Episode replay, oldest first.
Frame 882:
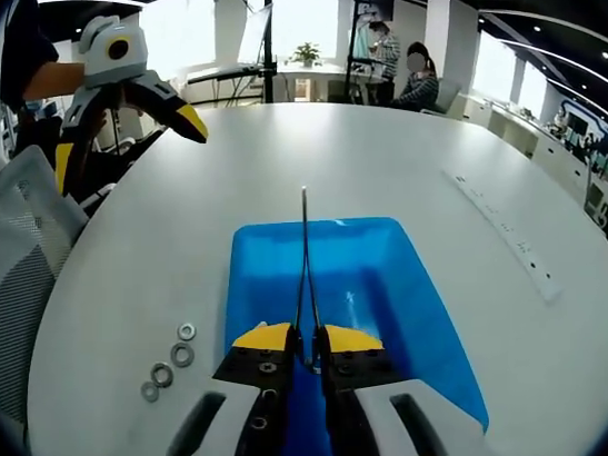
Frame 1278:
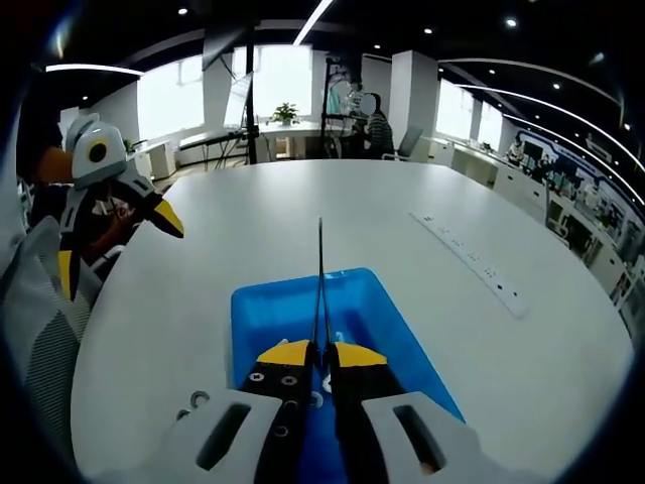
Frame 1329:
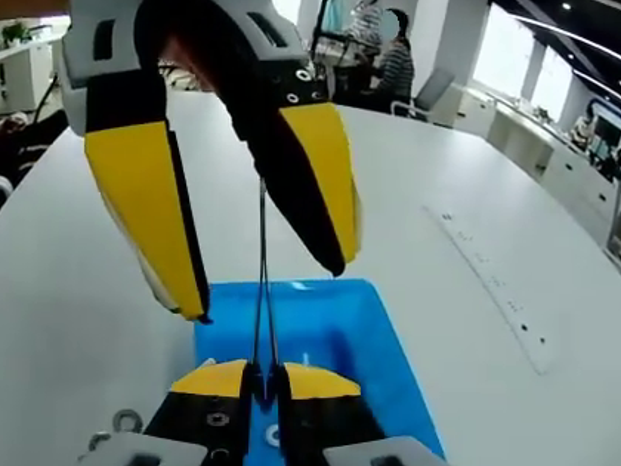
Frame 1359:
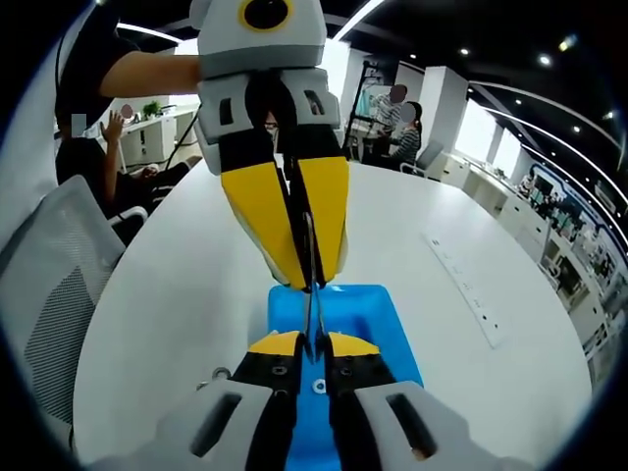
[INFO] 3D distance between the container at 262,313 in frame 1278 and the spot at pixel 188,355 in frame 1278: 9 cm
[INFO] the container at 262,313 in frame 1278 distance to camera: 17 cm
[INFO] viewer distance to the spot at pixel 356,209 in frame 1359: 45 cm
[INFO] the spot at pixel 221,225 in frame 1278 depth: 34 cm
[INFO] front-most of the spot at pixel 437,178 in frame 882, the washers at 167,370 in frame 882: the washers at 167,370 in frame 882
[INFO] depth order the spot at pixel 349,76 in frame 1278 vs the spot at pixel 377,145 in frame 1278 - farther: the spot at pixel 377,145 in frame 1278
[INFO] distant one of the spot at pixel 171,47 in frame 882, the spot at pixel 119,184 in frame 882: the spot at pixel 171,47 in frame 882
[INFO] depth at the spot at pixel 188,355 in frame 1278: 15 cm
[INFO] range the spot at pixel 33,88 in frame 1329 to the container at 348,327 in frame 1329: 349 cm
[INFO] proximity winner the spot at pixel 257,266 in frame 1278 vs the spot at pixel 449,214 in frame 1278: the spot at pixel 257,266 in frame 1278
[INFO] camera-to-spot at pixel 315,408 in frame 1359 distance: 14 cm
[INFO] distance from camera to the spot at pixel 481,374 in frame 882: 12 cm
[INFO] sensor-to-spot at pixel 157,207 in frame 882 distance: 26 cm
